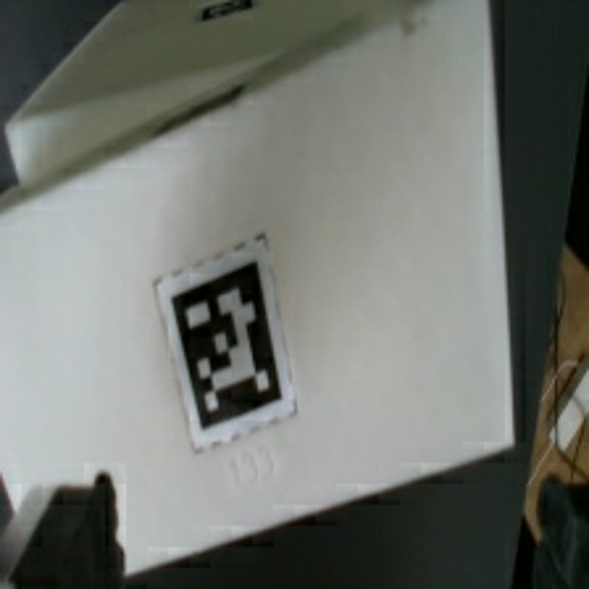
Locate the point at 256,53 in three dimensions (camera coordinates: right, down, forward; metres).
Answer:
(-0.011, -0.035, 0.111)

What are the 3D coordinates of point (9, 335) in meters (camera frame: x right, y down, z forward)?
(-0.065, 0.006, 0.093)

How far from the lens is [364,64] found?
0.260ft

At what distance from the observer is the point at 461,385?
3.69 inches

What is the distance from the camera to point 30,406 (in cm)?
9.7

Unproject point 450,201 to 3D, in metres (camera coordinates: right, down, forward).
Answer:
(0.031, -0.010, 0.085)

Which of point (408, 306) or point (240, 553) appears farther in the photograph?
point (240, 553)

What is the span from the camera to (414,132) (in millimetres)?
82

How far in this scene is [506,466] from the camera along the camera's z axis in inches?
13.95

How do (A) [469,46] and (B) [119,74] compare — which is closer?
(A) [469,46]

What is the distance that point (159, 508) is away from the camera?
0.336 feet

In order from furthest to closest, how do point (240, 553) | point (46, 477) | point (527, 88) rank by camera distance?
point (240, 553) → point (527, 88) → point (46, 477)

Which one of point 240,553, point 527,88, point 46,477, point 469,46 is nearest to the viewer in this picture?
point 469,46

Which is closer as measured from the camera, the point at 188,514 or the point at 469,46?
the point at 469,46

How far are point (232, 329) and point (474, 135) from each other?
55 millimetres

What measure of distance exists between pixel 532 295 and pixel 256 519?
286 mm

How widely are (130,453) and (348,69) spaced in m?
0.070

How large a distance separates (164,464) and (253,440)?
2.2 centimetres

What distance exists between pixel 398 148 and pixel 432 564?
343 millimetres

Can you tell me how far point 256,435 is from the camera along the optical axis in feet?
0.321

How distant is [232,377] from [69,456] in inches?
1.64

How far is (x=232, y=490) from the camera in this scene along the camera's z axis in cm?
10.1

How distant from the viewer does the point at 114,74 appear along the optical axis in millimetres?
120
